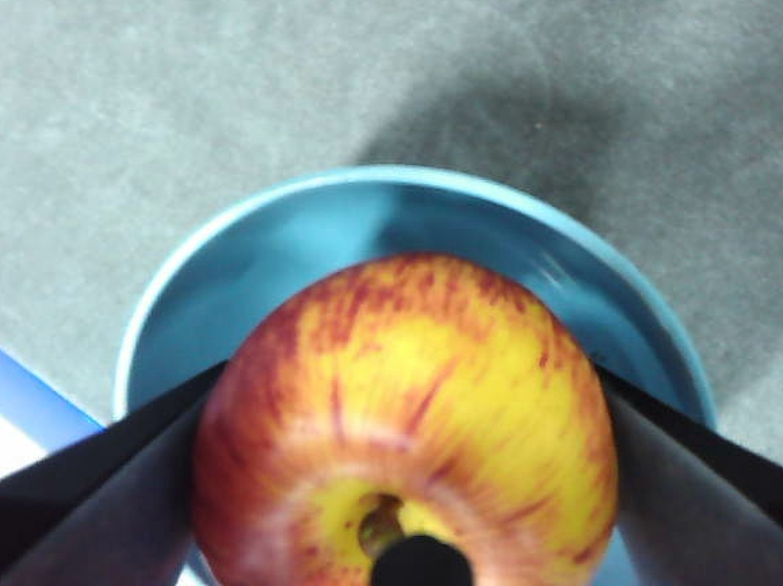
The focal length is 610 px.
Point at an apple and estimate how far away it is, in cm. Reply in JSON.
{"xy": [412, 397], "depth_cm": 8.3}
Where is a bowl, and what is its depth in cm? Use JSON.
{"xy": [319, 223], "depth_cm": 15.0}
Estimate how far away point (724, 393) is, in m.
0.167
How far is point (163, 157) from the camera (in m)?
0.171
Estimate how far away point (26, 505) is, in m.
0.068
